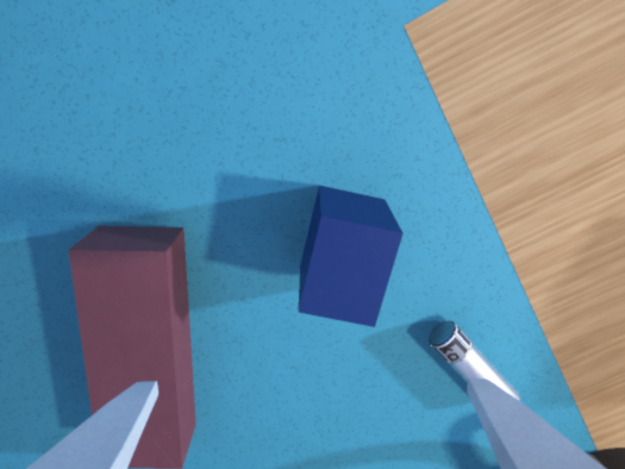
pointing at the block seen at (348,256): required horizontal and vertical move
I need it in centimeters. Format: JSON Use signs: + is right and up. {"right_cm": 1.2, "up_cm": 0.8}
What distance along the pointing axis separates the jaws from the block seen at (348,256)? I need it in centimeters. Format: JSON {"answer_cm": 5.7}
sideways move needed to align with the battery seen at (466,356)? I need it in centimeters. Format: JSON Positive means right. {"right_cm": 6.7}
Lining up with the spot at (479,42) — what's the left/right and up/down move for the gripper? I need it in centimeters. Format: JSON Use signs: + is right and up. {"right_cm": 6.4, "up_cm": 7.8}
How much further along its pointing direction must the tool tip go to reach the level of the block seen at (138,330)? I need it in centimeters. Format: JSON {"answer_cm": 7.1}
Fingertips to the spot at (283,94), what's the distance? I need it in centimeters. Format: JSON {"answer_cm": 11.5}
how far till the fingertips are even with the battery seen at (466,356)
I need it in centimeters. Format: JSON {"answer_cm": 8.4}
